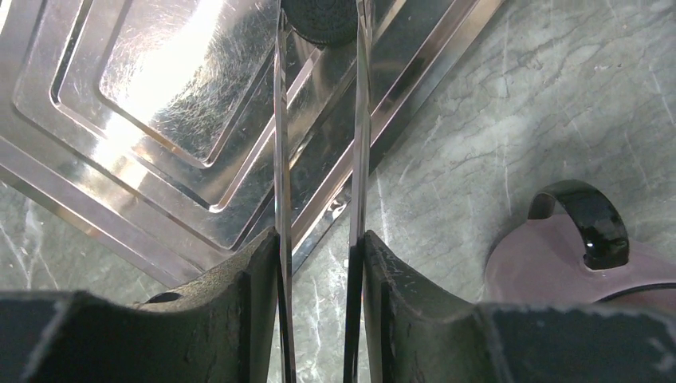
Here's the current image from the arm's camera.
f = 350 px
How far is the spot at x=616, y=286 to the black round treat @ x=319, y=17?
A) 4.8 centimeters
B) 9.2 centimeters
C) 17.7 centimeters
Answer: C)
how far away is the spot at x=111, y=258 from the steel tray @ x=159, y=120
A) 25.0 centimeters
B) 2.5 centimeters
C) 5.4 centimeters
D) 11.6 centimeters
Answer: D)
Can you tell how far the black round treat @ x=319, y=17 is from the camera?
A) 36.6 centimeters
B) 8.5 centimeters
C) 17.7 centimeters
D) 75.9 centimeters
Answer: C)
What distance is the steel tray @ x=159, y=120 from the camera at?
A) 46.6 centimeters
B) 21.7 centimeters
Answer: B)
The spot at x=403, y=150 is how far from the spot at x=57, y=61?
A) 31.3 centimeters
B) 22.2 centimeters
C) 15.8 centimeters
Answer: B)
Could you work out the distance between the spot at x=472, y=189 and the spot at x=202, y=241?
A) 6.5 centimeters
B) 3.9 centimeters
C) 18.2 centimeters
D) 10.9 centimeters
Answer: C)
